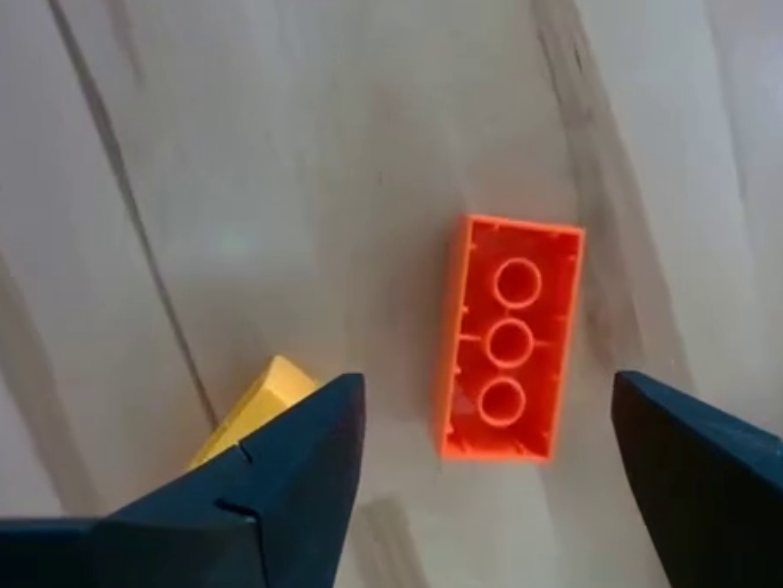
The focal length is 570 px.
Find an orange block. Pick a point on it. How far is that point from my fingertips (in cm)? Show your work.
Where the fingertips would meet: at (504, 404), depth ≈ 10.9 cm
Orange block: at (509, 339), depth ≈ 15.1 cm
Ahead = object depth − fingertip depth = 15.1 − 10.9 = 4.2 cm
Right of the fingertips ≈ 0.5 cm
Down from the fingertips ≈ -1.0 cm
Total distance = √(ahead² + right² + down²) = √(4.2² + 0.5² + (-1.0)²) = 4.3 cm
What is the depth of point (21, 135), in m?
0.139
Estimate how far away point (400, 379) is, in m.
0.165
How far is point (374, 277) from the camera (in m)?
0.160
